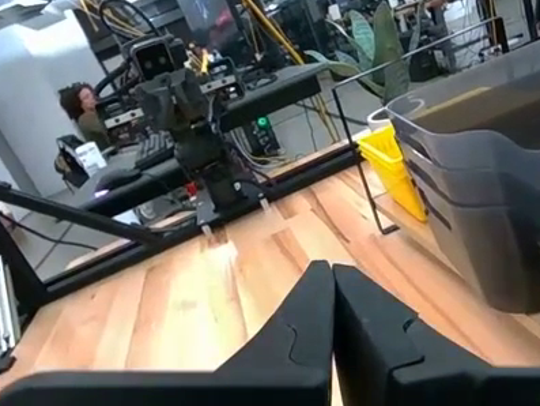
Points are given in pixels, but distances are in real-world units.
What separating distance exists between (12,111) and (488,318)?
16.954 ft

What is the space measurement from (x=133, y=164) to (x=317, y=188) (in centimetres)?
65.2

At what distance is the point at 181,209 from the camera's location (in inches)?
35.63

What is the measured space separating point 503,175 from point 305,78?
0.942 meters

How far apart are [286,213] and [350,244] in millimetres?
187

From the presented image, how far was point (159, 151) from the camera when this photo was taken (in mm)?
1172

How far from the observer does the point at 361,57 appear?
2.203 ft

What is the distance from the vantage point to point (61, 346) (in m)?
0.581

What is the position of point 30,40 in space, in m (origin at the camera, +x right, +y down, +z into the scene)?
(-2.371, -1.616, 4.473)

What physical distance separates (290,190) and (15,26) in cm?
476.4

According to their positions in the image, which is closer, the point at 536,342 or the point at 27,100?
the point at 536,342

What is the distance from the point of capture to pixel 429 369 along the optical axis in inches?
2.22

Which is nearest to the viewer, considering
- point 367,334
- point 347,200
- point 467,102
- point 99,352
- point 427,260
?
point 367,334

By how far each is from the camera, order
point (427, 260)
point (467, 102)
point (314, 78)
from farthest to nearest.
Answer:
point (314, 78), point (427, 260), point (467, 102)

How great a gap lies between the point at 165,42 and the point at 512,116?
0.419 meters

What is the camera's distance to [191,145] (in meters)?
0.706

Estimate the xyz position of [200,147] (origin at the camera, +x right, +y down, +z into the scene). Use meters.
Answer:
(-0.109, -0.088, 0.710)

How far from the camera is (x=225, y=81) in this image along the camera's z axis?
58.4 centimetres

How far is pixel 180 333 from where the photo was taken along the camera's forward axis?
0.496 metres

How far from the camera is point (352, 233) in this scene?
0.547 meters

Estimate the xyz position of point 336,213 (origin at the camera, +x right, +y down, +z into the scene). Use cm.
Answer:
(9.5, 1.4, 62.0)
